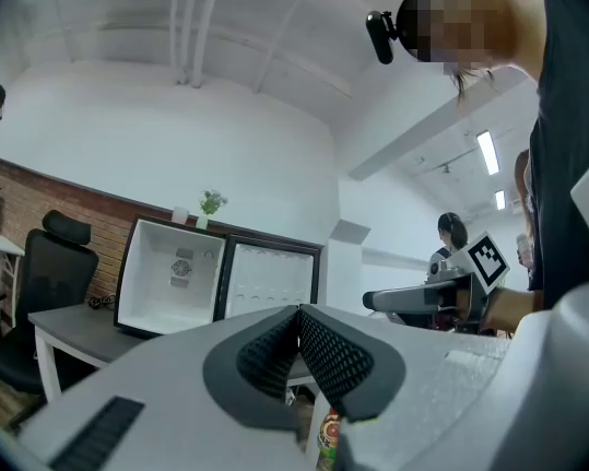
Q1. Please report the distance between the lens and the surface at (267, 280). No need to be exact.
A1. The distance between the lens and the surface at (267, 280) is 0.7 meters.

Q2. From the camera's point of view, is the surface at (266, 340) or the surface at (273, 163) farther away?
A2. Of the surface at (273, 163) and the surface at (266, 340), the camera is farther from the surface at (273, 163).

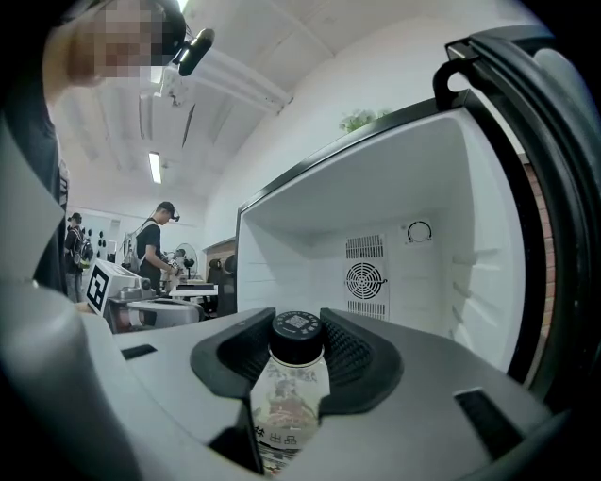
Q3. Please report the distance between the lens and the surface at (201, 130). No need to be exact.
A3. The distance between the lens and the surface at (201, 130) is 1.8 meters.

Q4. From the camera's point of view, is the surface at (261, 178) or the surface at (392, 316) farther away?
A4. Of the surface at (392, 316) and the surface at (261, 178), the camera is farther from the surface at (261, 178).

